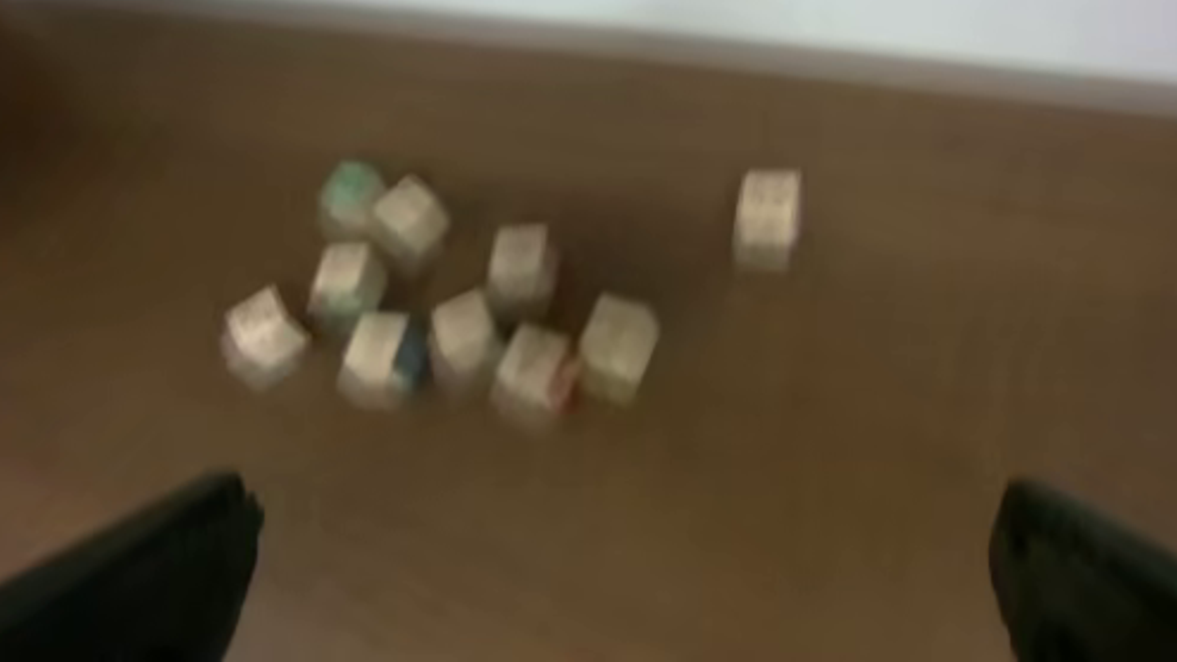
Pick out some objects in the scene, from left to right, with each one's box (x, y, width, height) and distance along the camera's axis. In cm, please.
- wooden cube: [222, 286, 88, 105], 45.8 cm
- wooden cube: [307, 243, 79, 90], 46.5 cm
- wooden cube: [319, 160, 67, 78], 50.6 cm
- wooden cube: [338, 312, 88, 98], 42.8 cm
- wooden cube: [372, 176, 78, 98], 48.3 cm
- wooden cube: [429, 291, 74, 102], 42.3 cm
- wooden cube: [486, 224, 72, 97], 44.7 cm
- wooden cube: [491, 324, 86, 105], 40.2 cm
- wooden cube: [579, 295, 81, 110], 40.6 cm
- wooden cube: [734, 169, 67, 102], 43.3 cm

